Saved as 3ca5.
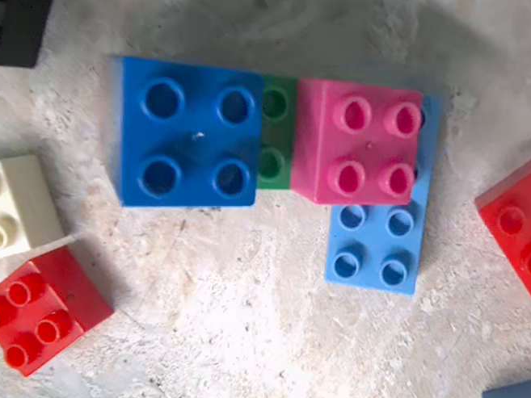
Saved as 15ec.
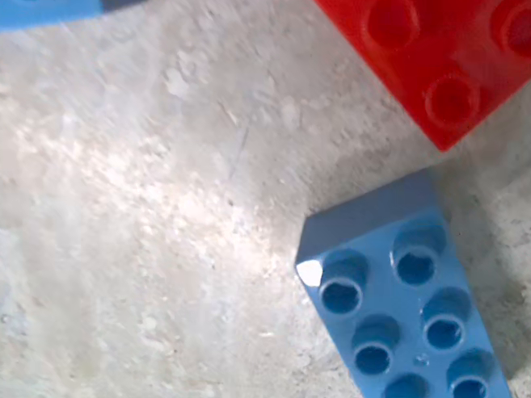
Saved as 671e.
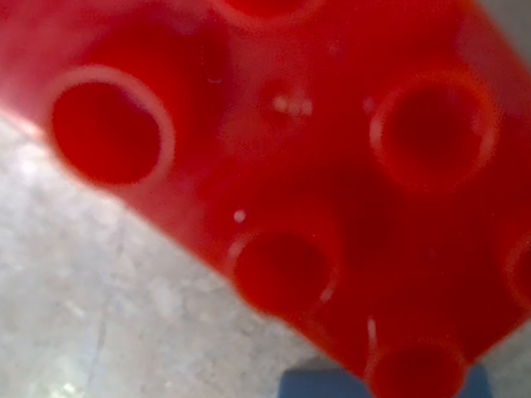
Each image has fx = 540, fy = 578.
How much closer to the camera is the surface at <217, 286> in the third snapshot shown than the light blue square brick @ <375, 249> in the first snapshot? 0.101 metres
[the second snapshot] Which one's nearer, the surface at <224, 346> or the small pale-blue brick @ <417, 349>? The small pale-blue brick @ <417, 349>
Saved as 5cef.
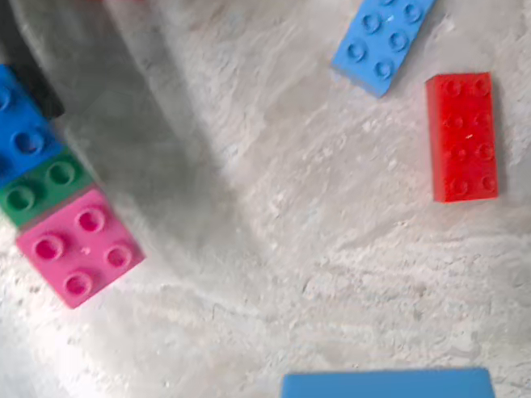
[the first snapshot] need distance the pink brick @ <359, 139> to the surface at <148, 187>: 0.057 metres
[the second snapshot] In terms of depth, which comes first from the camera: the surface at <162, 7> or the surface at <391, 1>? The surface at <391, 1>
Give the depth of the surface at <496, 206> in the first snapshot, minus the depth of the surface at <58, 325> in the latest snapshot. -0.130 metres
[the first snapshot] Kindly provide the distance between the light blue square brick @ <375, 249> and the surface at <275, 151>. 0.047 metres
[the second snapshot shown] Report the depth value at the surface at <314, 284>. 0.110 metres
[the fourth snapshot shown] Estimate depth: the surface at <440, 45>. 0.289 metres
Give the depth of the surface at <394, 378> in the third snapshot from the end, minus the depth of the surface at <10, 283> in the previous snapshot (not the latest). 0.038 metres
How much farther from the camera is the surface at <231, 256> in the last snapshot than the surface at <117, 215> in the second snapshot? 0.159 metres
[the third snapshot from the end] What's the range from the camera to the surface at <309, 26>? 0.110 metres
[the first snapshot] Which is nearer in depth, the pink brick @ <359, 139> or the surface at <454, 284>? The pink brick @ <359, 139>
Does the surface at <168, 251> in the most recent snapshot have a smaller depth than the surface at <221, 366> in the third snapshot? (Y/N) N
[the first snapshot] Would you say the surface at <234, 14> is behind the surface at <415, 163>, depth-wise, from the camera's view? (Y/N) Y
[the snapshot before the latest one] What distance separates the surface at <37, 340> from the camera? 0.083 metres
